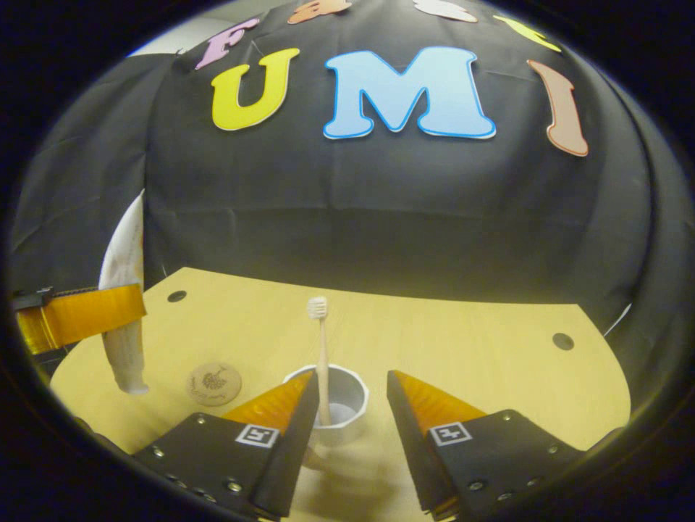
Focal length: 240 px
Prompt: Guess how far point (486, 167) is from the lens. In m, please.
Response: 0.364 m

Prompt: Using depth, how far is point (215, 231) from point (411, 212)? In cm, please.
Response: 57.4 cm

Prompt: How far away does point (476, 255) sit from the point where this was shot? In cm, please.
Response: 44.4 cm

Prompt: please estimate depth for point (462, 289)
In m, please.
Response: 0.481 m

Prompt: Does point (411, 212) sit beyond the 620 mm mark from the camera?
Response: no

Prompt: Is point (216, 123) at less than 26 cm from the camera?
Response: no

